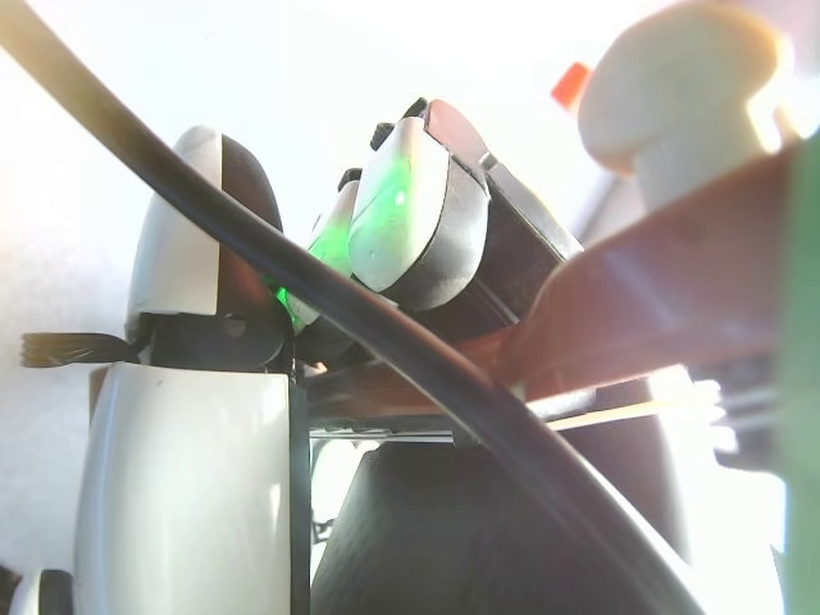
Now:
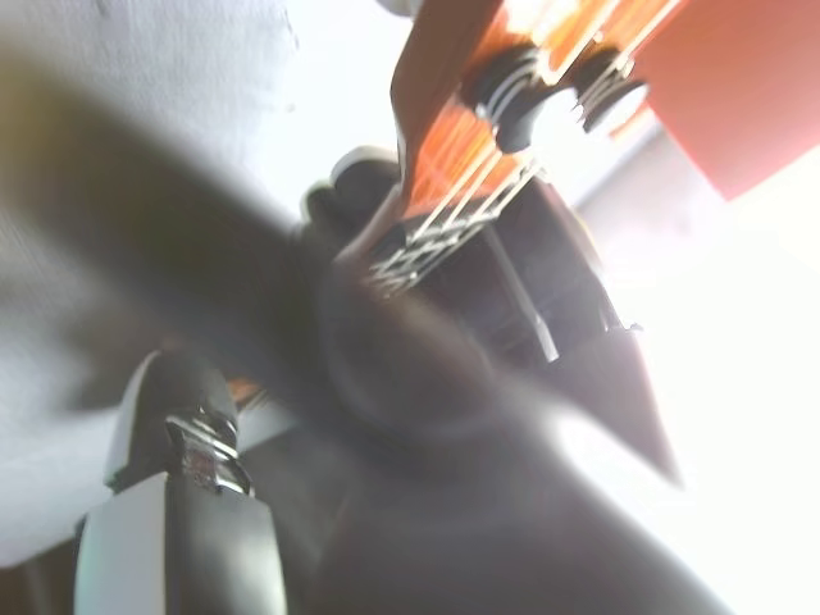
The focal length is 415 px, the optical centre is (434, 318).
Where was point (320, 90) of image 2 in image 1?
[242, 25]
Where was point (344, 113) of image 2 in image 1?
[270, 51]
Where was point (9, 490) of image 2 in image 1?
[43, 467]
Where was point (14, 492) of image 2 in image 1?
[48, 472]
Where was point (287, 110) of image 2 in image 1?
[216, 41]
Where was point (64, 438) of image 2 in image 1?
[86, 406]
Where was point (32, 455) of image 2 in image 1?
[59, 421]
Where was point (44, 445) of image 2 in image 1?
[68, 409]
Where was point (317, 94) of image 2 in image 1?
[239, 28]
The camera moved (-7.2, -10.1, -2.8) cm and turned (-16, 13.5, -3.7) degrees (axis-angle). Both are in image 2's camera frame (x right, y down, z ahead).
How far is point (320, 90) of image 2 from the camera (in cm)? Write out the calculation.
Match in image 1: (242, 25)
Lens distortion: small
Without the rotation = (242, 25) rotated by (16, -13.5, 3.7) degrees = (41, -316)
Parallax in y = -316 - 90 = -406 px
Pixels from centre = -316 - 318 = -634 px
Depth = (focal length * move down - pixels from centre * move ahead) / parallax = (415 * (-10.1) - (-634) * (-2.8)) / (-406) = (-4191.5 - 1775.2) / (-406) = -5966.7 / (-406) = 14.7 cm
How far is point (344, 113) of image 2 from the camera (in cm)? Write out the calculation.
Match in image 1: (270, 51)
Lens distortion: small
Without the rotation = (270, 51) rotated by (16, -13.5, 3.7) degrees = (97, -247)
Parallax in y = -247 - 113 = -360 px
Pixels from centre = -247 - 318 = -565 px
Depth = (focal length * move down - pixels from centre * move ahead) / parallax = (415 * (-10.1) - (-565) * (-2.8)) / (-360) = (-4191.5 - 1582) / (-360) = -5773.5 / (-360) = 16.0 cm
